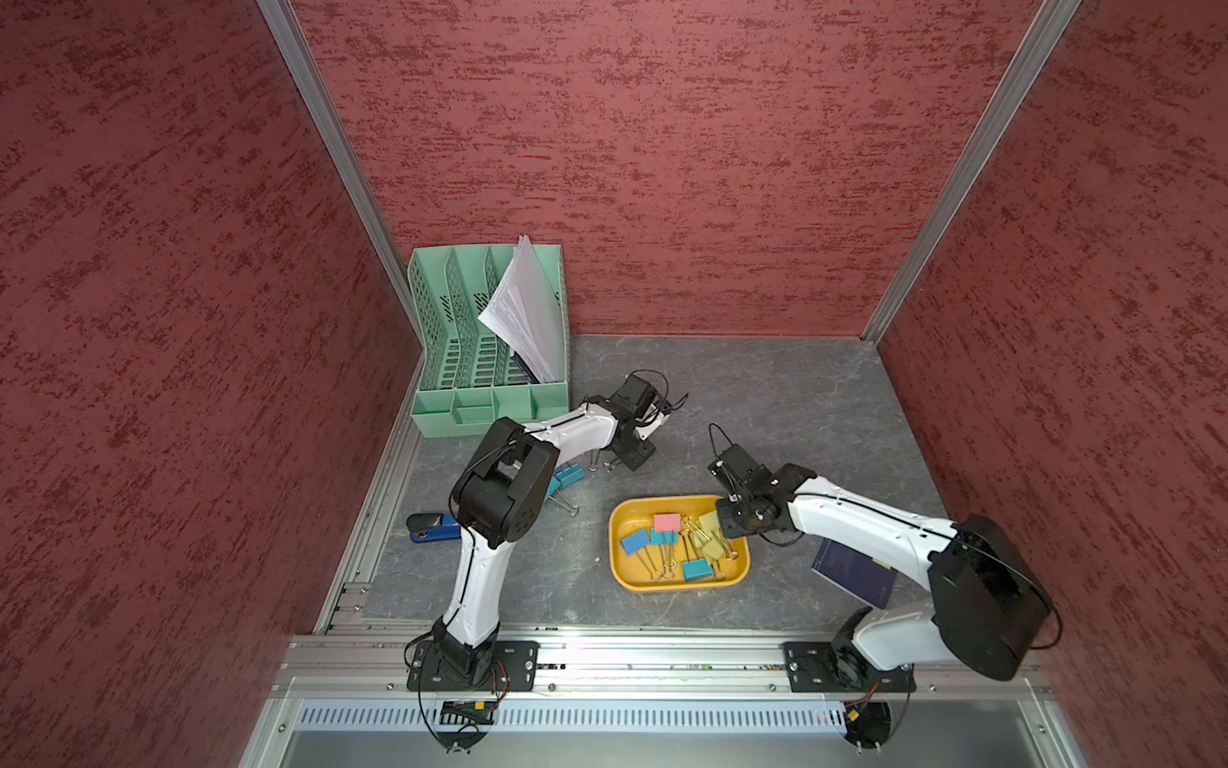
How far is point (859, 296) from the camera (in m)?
1.169
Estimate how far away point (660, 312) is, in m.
1.208
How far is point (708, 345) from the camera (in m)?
1.228
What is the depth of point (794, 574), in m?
0.857
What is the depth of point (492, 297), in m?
0.906
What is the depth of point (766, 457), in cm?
101.7
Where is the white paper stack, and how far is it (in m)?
(526, 304), 0.950 m
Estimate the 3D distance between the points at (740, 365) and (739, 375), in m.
0.037
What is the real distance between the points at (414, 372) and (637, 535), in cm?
73.8
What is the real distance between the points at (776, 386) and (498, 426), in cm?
76.9
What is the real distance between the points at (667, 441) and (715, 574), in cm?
29.5
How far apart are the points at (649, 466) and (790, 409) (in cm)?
36.7
